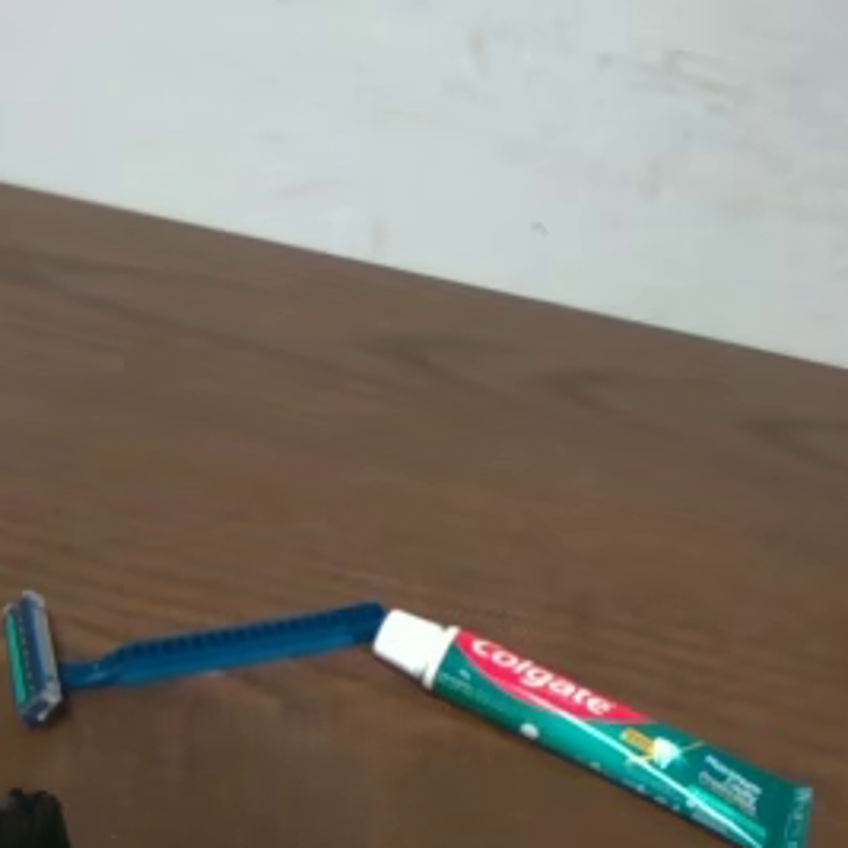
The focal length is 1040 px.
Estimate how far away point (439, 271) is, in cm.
61.3
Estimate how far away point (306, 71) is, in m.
0.552
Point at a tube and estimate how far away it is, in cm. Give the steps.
Location: (674, 770)
Opposite edges: (386, 624), (806, 834)
Span in pixels = √((806 - 386)² + (834 - 624)²) = 470 px
True span ≈ 14.5 cm
Depth = focal length · true span / span in pixels = 1040 · 14.5 / 470 = 32.1 cm
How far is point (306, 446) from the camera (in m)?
0.438
